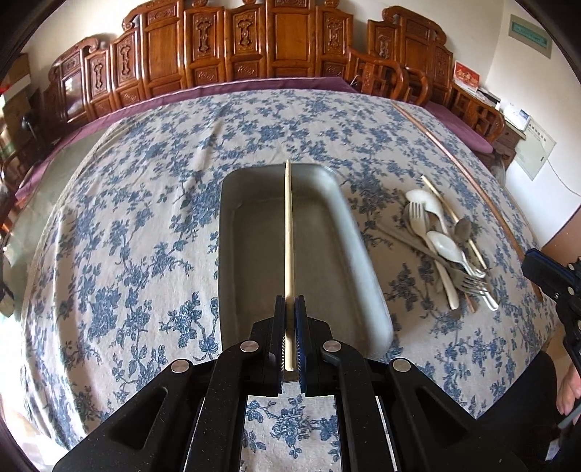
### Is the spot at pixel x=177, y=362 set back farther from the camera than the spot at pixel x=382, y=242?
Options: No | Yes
No

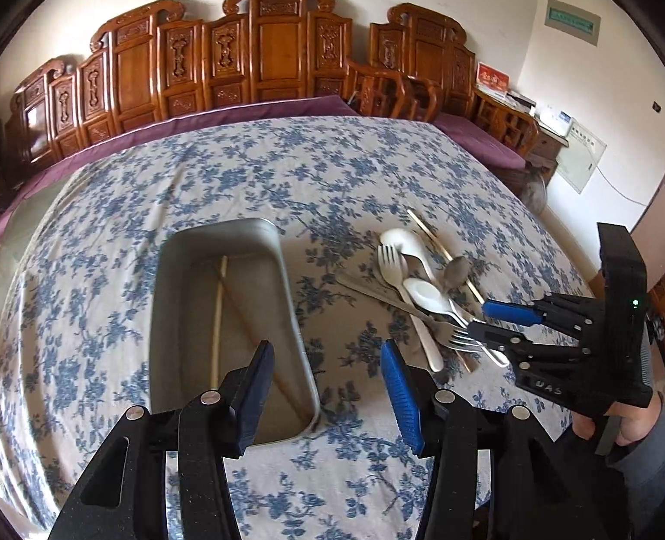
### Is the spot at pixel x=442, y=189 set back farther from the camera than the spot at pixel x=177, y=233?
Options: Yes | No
Yes

